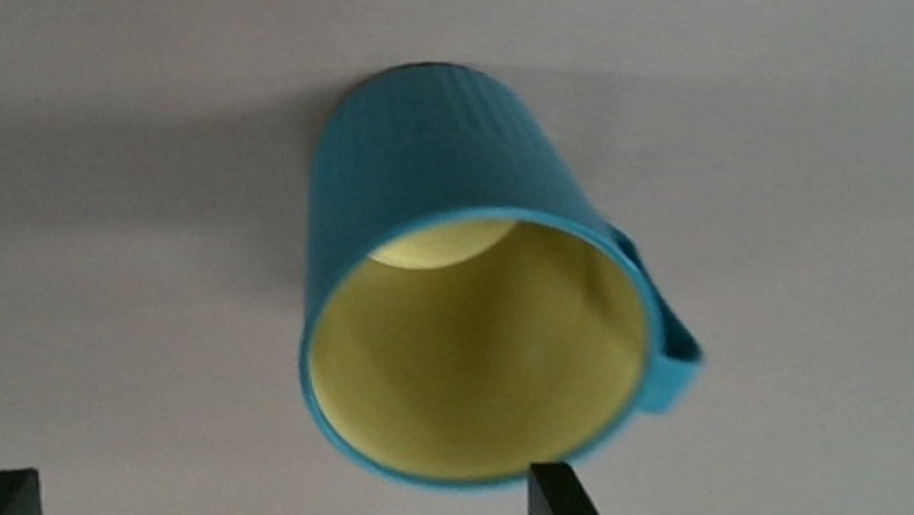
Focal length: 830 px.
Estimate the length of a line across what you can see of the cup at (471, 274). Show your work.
Physical size ≈ 7.7 cm
Edge pixels: (302, 384), (585, 201)
Size in pixels = √((585 − 302)² + (384 − 201)²) = 337 px
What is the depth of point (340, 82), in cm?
25.1
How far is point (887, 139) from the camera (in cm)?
26.7
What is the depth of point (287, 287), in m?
0.284
